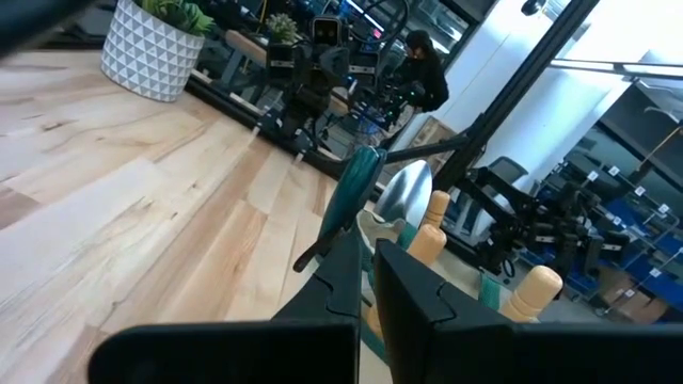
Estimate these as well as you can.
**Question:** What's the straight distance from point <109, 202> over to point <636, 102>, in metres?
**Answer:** about 5.660 metres

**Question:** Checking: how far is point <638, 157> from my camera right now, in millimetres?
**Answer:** about 4351 millimetres

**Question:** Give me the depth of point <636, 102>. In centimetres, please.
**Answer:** about 427.4 centimetres

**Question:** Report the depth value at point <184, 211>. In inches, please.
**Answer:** about 15.4 inches

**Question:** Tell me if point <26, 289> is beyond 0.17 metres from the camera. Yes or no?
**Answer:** yes

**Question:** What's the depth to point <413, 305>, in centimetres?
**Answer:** about 6.5 centimetres

